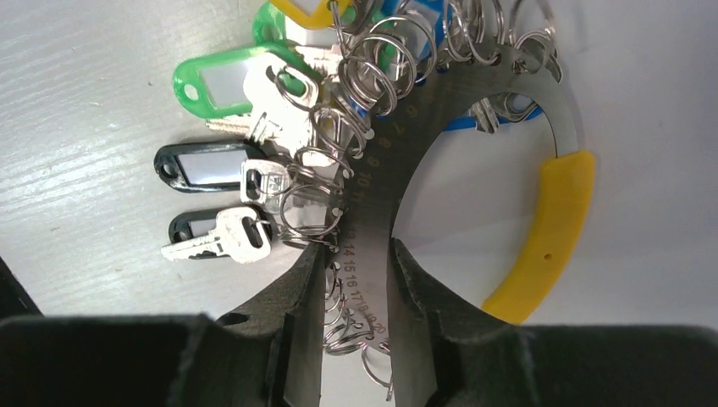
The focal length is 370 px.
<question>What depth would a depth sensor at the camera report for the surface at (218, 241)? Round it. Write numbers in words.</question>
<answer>Six inches</answer>
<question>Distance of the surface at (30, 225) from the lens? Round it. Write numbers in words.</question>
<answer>Seven inches</answer>
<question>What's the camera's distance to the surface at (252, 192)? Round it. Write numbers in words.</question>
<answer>Six inches</answer>
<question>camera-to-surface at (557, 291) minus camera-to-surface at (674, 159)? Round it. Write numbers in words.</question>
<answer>One inch</answer>
